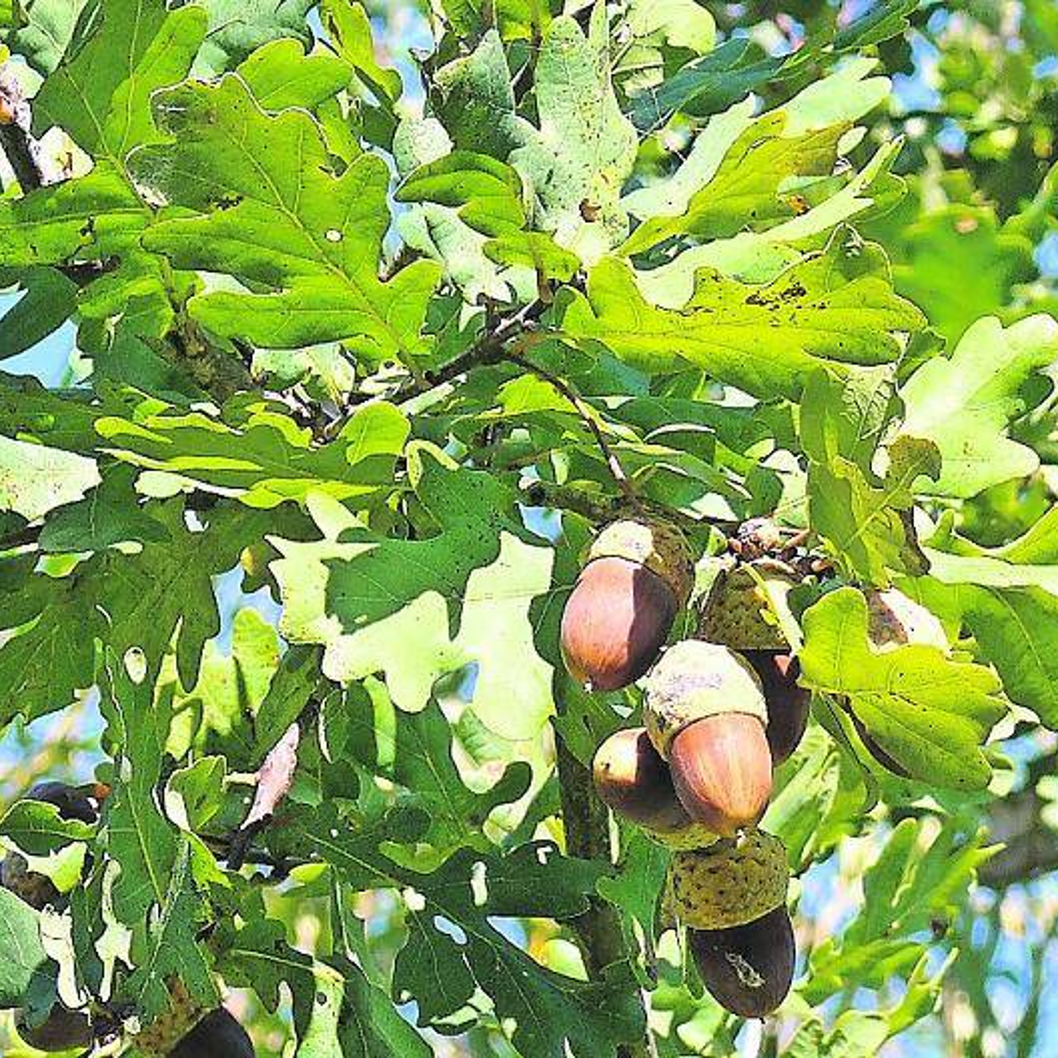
<question>Tell me how wide the cluster of acorns at (698, 742) is.</question>
<answer>32 mm</answer>
<question>Distance of the green oak leaf at (746, 323) relative to the acorn at (712, 734)?</question>
<answer>60 mm</answer>
<question>From the image, estimate how long the cluster of acorns at (698, 742) really is.</question>
<answer>73 mm</answer>
